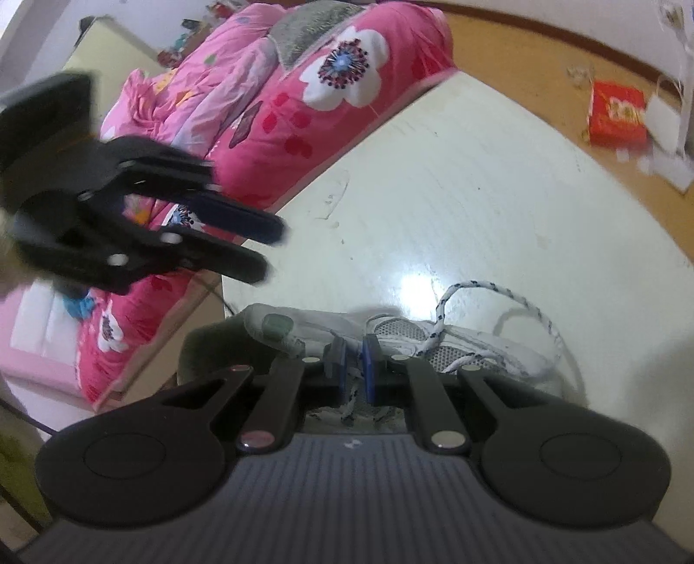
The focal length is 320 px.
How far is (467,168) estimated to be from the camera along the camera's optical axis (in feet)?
0.857

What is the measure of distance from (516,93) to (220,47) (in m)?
1.108

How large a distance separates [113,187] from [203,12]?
323.7cm

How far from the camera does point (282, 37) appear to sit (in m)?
0.850

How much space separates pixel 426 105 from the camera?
320mm

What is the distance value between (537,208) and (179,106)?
116.2cm

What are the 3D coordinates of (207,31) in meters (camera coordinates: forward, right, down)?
(2.059, -1.250, -2.088)

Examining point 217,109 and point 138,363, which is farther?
point 138,363

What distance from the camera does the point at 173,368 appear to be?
1.250 metres

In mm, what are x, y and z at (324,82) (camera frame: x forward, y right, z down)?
(677, -62, -444)

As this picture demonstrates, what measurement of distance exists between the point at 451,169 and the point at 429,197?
0.034m

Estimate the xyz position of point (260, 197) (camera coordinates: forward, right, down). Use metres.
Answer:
(0.808, -0.234, -0.189)

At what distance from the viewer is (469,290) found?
223 millimetres

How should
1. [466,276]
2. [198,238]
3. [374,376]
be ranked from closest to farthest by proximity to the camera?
[374,376] < [198,238] < [466,276]

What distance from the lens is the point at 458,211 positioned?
0.826 feet

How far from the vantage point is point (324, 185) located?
1.186ft

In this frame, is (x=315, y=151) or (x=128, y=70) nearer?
(x=315, y=151)

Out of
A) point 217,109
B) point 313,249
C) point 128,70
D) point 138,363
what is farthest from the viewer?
point 128,70

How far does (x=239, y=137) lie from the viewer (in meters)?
0.766

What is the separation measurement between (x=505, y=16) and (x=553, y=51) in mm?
366

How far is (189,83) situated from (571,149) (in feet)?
4.011

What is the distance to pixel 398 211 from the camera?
11.29 inches
